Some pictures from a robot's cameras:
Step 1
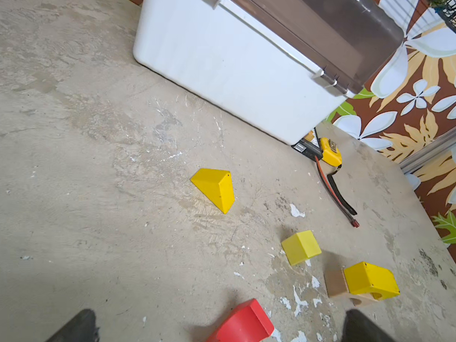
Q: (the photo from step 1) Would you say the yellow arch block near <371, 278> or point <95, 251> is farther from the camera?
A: the yellow arch block near <371, 278>
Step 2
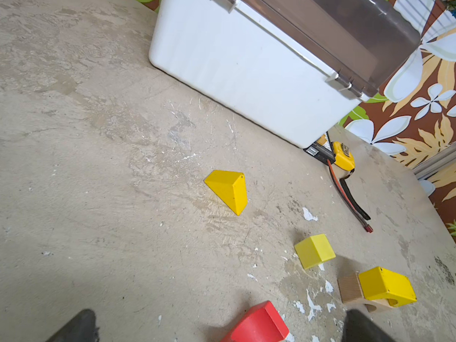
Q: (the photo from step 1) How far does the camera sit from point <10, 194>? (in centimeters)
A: roughly 18.9 centimetres
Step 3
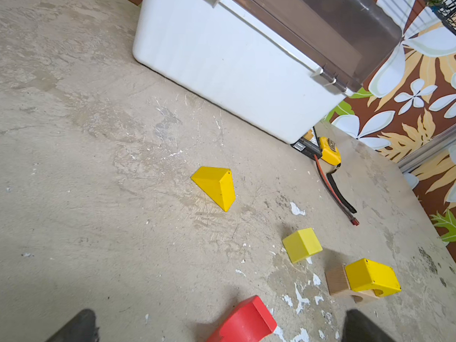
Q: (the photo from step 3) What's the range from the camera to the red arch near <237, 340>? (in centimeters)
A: roughly 20.8 centimetres
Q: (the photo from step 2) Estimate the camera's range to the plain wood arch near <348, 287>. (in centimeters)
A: roughly 31.4 centimetres
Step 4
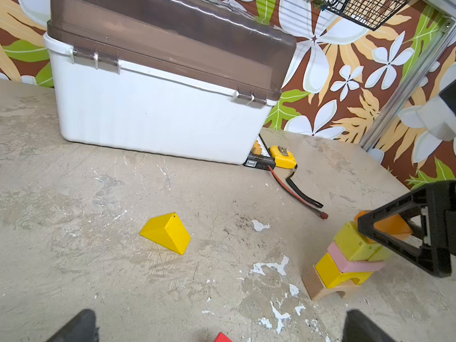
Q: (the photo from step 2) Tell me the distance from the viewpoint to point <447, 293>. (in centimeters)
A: roughly 47.9 centimetres
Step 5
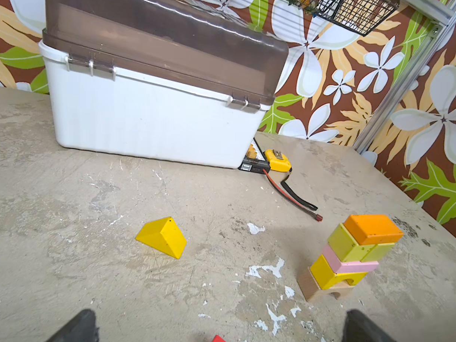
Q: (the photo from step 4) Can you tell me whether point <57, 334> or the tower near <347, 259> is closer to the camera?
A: point <57, 334>
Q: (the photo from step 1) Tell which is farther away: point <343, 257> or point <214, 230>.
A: point <343, 257>
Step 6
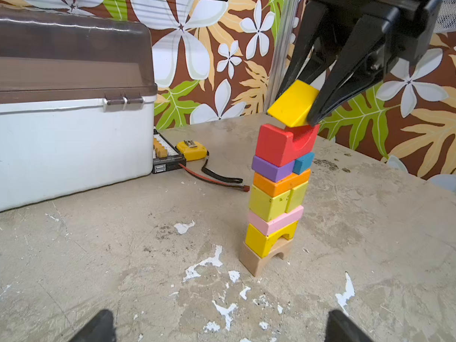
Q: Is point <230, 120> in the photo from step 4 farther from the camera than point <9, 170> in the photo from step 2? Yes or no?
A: yes
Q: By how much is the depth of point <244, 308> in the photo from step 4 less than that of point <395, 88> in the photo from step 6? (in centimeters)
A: 38.8 centimetres
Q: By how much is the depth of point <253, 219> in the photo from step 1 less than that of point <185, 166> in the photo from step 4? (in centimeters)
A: 10.5 centimetres
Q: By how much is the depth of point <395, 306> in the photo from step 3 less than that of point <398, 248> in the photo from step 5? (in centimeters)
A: 9.6 centimetres
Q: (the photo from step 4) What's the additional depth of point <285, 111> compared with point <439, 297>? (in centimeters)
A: roughly 33.2 centimetres
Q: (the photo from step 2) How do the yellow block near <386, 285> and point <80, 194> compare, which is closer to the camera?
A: point <80, 194>
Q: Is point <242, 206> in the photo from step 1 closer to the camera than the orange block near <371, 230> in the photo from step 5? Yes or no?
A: no
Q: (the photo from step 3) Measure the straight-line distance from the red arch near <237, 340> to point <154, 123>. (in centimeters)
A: roughly 24.2 centimetres
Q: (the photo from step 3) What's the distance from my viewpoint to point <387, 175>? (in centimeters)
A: roughly 71.1 centimetres
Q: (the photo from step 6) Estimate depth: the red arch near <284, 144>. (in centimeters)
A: roughly 22.1 centimetres
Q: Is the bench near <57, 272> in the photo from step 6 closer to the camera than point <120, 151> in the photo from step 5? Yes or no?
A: yes
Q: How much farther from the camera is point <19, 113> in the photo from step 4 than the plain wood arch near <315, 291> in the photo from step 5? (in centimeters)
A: 8.2 centimetres
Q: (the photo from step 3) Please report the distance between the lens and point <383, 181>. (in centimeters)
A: roughly 66.6 centimetres
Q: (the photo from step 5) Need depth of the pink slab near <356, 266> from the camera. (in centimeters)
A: roughly 28.4 centimetres
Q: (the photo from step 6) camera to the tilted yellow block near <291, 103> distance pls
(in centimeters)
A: roughly 22.5 centimetres
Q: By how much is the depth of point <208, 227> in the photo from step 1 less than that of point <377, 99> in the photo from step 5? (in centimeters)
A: 55.1 centimetres
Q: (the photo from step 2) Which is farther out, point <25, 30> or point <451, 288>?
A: point <451, 288>
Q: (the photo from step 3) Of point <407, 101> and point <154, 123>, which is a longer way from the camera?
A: point <407, 101>
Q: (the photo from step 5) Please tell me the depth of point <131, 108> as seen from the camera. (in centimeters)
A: roughly 35.6 centimetres
